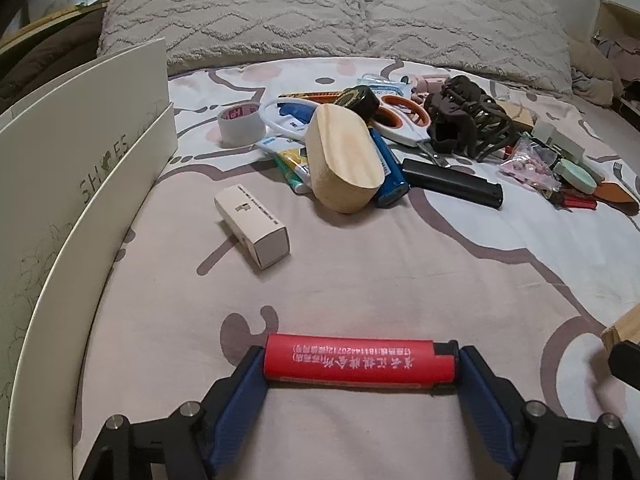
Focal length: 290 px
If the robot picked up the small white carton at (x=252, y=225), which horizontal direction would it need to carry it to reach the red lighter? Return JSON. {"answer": "right"}
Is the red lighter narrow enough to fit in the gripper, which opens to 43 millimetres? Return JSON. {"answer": true}
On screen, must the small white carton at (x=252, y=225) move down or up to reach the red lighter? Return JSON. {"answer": "down"}
